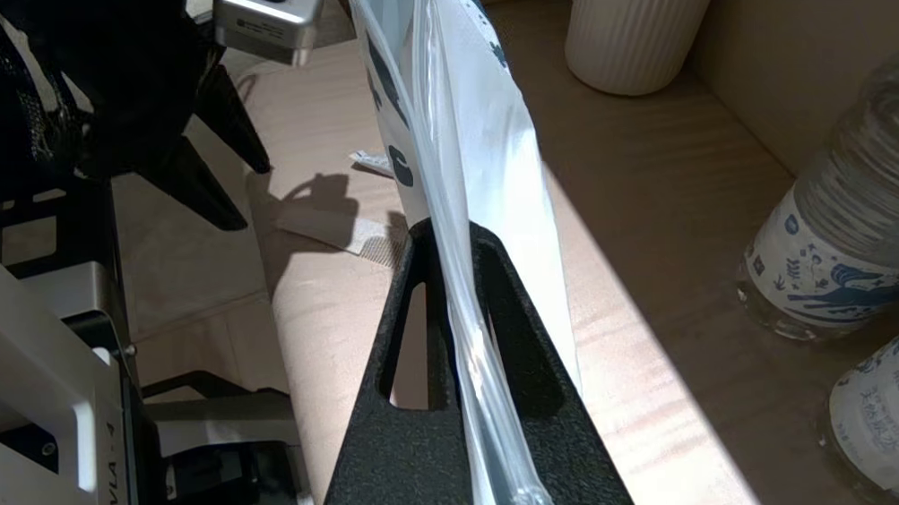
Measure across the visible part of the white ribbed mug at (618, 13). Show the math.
Real span ≈ 8.7 cm
Endpoints: (571, 13), (704, 13)
Span in pixels = 704 − 571 = 133 px
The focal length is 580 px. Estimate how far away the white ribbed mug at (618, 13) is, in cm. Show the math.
Depth = focal length × real span ÷ span in pixels = 580 × 8.7 ÷ 133 = 37.9 cm
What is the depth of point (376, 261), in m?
0.368
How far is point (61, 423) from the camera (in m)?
0.389
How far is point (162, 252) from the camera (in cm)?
134.7
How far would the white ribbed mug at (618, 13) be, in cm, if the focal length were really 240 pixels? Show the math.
Depth = focal length × real span ÷ span in pixels = 240 × 8.7 ÷ 133 = 15.7 cm
